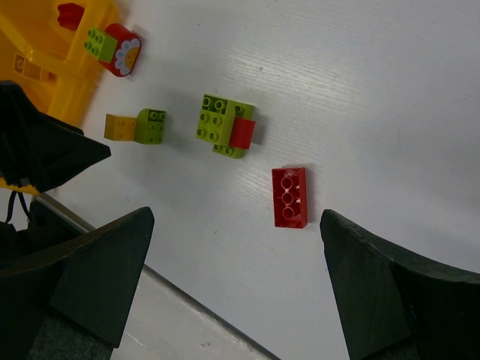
Prompt: If this photo were mirrored by mistake, on which side of the red lego at (290,210) would the yellow lego at (118,127) appear, left or right? Return JSON.
Response: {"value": "right"}

Prompt: Should an alarm that triggers when the yellow lego at (118,127) is right of the gripper in the camera view stay silent? Return JSON.
Response: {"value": "yes"}

Prompt: Which direction should a lid resting on the red lego at (290,210) be shifted in the image to cover the lime green lego at (100,44) instead, left or right? Return JSON.
Response: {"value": "left"}

Prompt: If this image loads line by line from the bottom up, which of the lime green lego at (100,44) or the red lego at (290,210) appears on screen first? Return JSON.
Response: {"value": "the red lego"}

Prompt: When handing tools across in bottom-to-top image order, which of the lime green lego at (100,44) or the red lego at (290,210) passes over first? Return JSON.
Response: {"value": "the red lego"}

